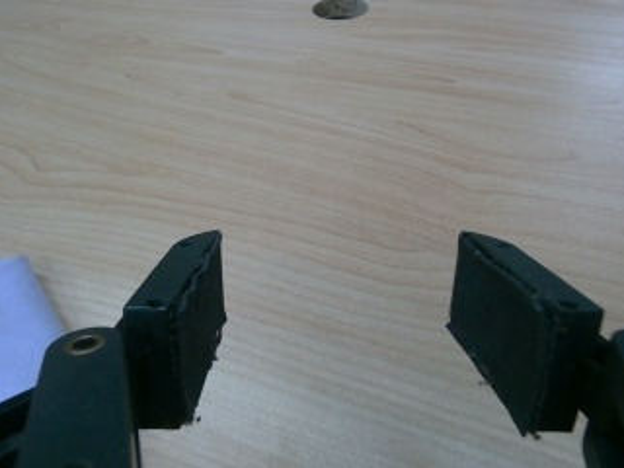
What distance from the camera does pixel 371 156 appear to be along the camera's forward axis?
23.6 cm

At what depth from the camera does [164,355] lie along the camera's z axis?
0.218 ft

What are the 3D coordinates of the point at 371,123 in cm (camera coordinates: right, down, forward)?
(3.6, -6.6, 25.6)

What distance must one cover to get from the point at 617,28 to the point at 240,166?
307mm

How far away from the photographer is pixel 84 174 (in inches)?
9.36

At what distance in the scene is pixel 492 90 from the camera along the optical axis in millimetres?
274

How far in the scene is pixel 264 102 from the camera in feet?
0.913

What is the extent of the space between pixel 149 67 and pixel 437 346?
0.947 ft

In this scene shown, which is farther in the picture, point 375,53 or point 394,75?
point 375,53

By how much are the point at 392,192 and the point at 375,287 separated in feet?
0.194

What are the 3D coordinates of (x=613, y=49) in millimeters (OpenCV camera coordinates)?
(213, -130, 302)

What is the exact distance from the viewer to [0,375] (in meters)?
0.156

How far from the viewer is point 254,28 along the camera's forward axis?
0.354m

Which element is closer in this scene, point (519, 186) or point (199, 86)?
point (519, 186)

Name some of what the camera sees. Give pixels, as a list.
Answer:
- small dark round grommet (338, 6)

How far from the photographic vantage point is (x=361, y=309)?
173 millimetres

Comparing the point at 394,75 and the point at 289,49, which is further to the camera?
the point at 289,49

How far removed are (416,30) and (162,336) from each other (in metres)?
0.341
